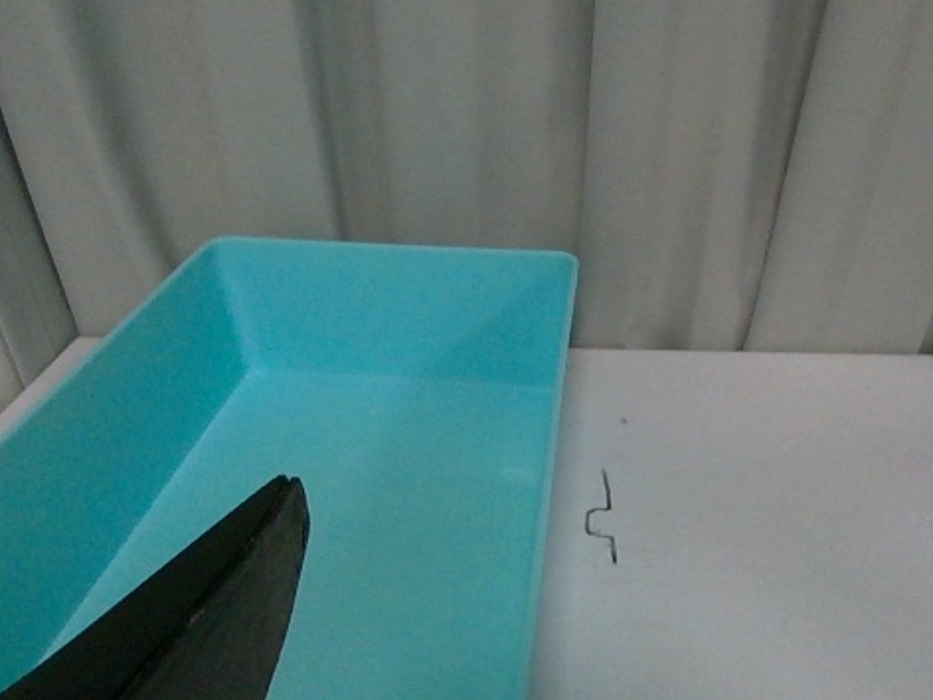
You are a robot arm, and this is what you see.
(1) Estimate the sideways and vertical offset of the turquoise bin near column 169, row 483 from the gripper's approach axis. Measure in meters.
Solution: 0.227 m to the left; 0.247 m down
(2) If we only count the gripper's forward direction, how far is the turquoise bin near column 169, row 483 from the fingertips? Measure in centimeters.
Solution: 27.4 cm
